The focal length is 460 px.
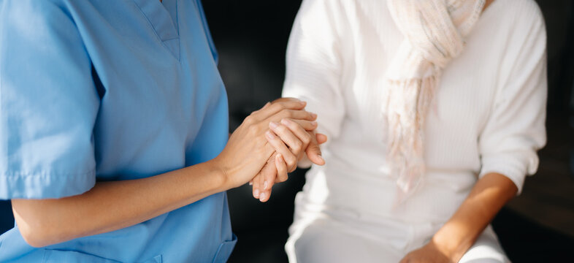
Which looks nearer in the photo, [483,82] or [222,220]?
[222,220]

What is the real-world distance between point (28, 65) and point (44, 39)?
43mm

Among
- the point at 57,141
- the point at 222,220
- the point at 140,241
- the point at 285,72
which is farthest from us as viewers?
the point at 285,72

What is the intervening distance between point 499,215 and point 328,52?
117 cm

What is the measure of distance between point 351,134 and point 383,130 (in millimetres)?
93

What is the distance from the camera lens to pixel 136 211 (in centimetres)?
79

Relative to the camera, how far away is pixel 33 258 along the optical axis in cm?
78

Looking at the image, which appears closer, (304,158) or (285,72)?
(304,158)

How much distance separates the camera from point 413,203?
1273mm

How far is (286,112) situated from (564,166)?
3361 mm

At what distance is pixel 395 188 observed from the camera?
1.28 m

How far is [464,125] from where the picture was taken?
1271 mm

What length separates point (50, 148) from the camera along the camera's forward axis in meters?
0.65

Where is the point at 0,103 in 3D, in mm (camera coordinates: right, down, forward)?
(-393, -39, 630)

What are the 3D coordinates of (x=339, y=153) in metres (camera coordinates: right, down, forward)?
(0.15, 0.06, 1.34)

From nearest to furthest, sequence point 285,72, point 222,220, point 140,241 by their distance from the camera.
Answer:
point 140,241 < point 222,220 < point 285,72

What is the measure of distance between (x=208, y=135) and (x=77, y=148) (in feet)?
1.23

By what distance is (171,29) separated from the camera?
0.90 m

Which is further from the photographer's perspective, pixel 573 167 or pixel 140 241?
pixel 573 167

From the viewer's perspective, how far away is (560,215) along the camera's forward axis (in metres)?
2.76

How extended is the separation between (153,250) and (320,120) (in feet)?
1.83

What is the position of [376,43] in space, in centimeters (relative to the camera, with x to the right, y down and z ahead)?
(25, -24, 126)

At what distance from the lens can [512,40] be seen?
4.15 ft
